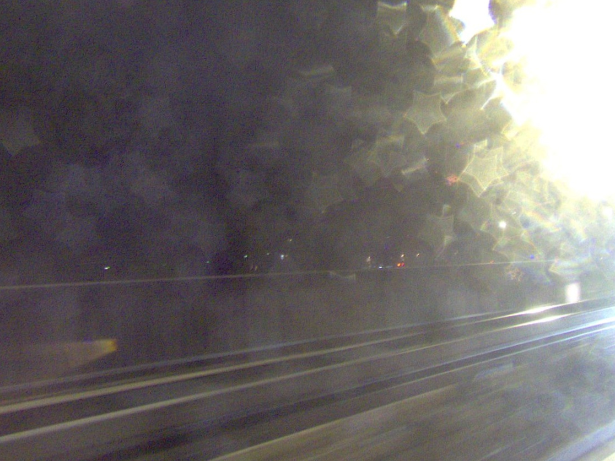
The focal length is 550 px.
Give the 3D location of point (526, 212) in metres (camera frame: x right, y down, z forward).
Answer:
(4.98, -0.39, 12.75)

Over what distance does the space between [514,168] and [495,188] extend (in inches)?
22.5

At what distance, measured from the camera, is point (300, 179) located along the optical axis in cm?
1621

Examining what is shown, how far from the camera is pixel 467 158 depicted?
10.2 meters

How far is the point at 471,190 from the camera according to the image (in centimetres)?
1165

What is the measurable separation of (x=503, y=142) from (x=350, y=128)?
552 cm

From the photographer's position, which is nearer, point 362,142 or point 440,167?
point 440,167

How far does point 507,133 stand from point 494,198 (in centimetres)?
124

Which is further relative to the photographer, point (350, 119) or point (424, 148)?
point (350, 119)

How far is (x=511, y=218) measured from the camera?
13321mm

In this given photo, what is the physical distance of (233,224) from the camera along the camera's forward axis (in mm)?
14813

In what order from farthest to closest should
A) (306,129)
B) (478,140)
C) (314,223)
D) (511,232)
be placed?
(306,129), (314,223), (511,232), (478,140)

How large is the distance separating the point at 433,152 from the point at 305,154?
4163 mm

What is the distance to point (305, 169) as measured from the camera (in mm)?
15224

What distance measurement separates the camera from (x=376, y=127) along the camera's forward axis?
14122mm

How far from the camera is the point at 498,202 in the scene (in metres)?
11.0

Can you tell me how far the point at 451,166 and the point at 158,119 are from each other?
69.3m

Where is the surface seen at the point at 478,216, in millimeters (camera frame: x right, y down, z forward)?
(4100, -321, 13421)

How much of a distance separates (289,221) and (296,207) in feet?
6.16

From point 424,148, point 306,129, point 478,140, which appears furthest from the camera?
point 306,129

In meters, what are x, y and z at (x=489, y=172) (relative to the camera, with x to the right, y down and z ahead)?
(3.45, -1.07, 10.59)

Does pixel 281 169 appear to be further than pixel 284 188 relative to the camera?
Yes

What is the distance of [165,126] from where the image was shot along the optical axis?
245 ft
